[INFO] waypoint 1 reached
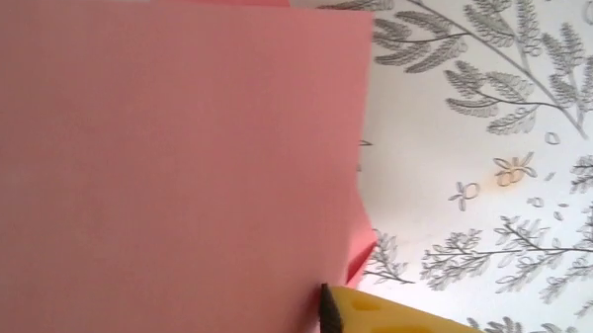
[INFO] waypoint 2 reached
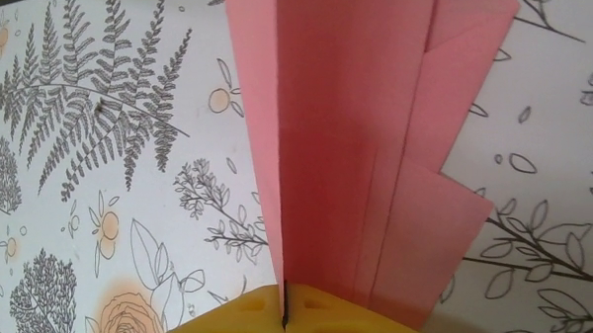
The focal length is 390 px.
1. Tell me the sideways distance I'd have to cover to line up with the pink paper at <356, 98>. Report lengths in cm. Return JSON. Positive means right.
{"right_cm": 1.7}
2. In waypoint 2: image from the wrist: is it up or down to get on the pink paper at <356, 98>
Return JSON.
{"answer": "up"}
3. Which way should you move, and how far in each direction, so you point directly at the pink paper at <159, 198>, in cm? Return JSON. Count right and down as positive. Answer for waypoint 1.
{"right_cm": -2.5, "down_cm": -3.3}
